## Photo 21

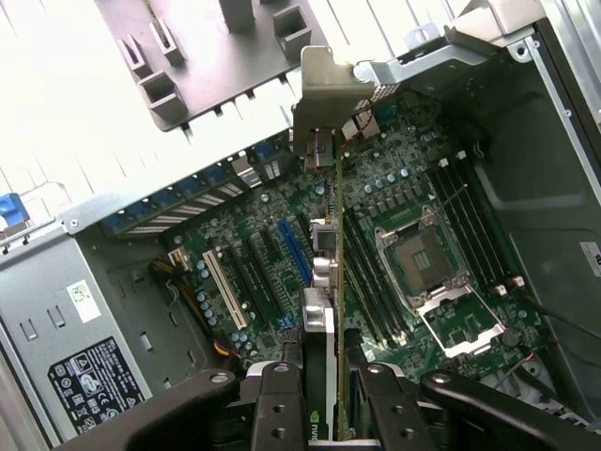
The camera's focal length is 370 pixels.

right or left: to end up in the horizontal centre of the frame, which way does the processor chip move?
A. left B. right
A. left
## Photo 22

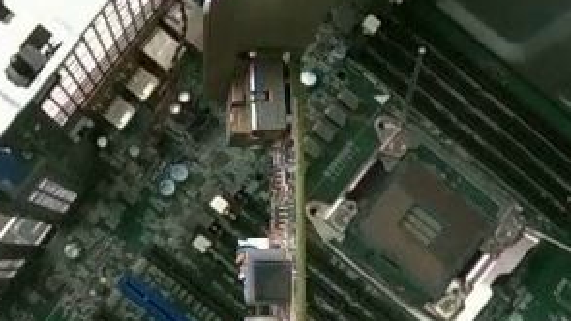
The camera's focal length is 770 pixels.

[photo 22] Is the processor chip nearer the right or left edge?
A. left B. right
B. right
